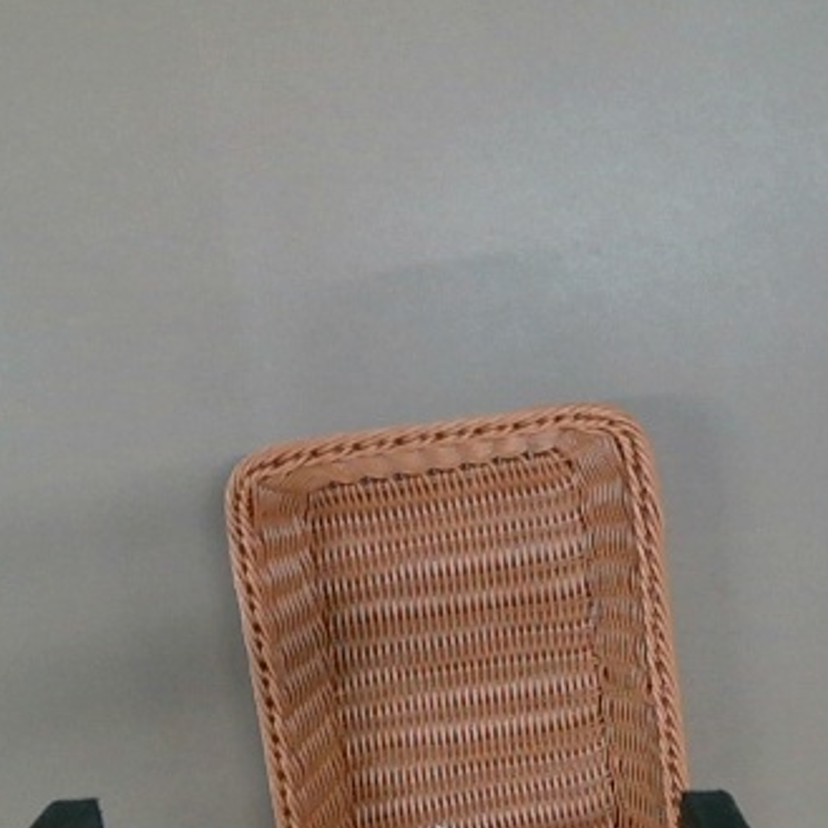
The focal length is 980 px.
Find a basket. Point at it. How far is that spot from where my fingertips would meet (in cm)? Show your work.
Where the fingertips would meet: at (395, 811), depth ≈ 16.4 cm
Basket: at (449, 585), depth ≈ 60.7 cm
Forward = object depth − fingertip depth = 60.7 − 16.4 = 44.3 cm
Right of the fingertips ≈ 0.5 cm
Down from the fingertips ≈ 2.0 cm
Total distance = √(forward² + right² + down²) = √(44.3² + 0.5² + 2.0²) = 44.3 cm
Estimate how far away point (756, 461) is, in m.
0.603
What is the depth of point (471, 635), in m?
0.610
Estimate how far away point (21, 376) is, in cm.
60.0
